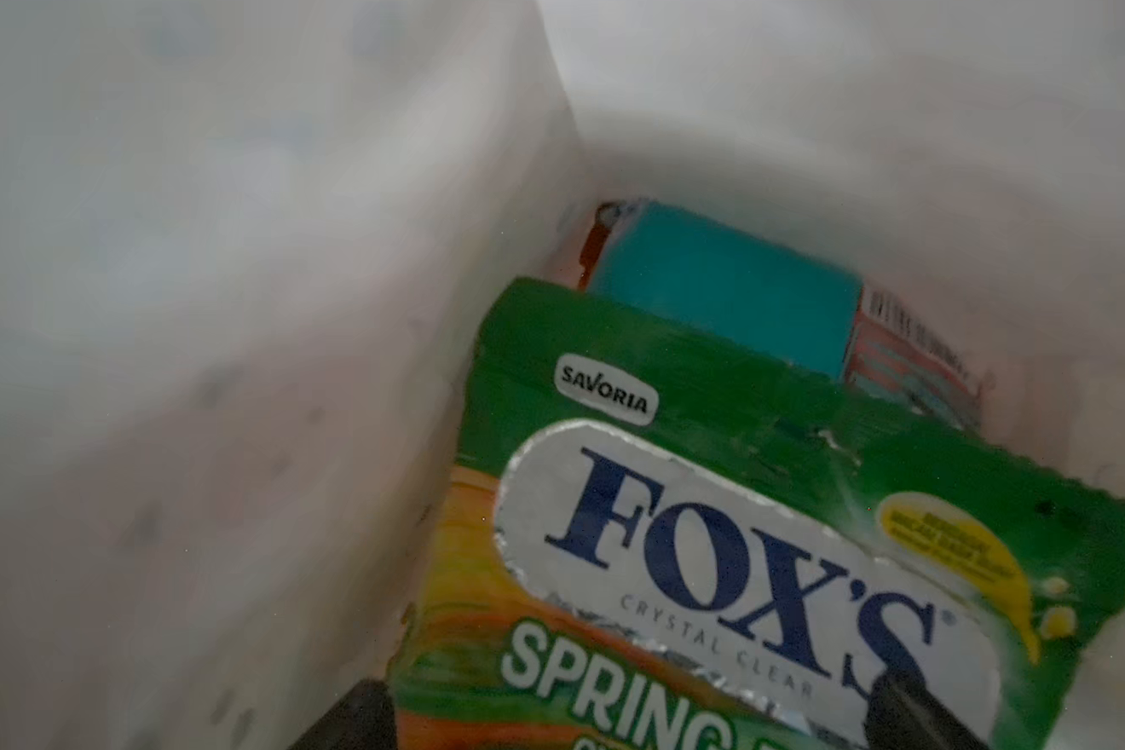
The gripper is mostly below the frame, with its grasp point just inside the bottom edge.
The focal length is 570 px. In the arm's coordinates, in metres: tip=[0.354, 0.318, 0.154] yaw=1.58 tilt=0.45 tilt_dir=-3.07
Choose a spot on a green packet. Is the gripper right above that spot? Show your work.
Green packet: at (712, 536)
Spot straight below the gripper: (625, 659)
Offset right in the picture ≈ 0.017 m
Offset up in the picture ≈ 0.020 m
Picture right, in the arm's axes = (cos(yaw), sin(yaw)) = (cos(1.58), sin(1.58)) = (-0.009, 1.000)
Picture up, in the arm's axes = (-sin(yaw), cos(yaw)) = (-1.000, -0.009)
Move = offset right × picture right + offset up × picture up = 0.017 × (-0.009, 1.000) + 0.020 × (-1.000, -0.009) = (-0.020, 0.017) m
New position = tip + move = (0.354, 0.318) + (-0.020, 0.017) = (0.334, 0.335) m
Distance to move = √((-0.020)² + 0.017²) = 0.026 m
Lined up (within 0.02 m)? 0.026 ≥ 0.02, so no
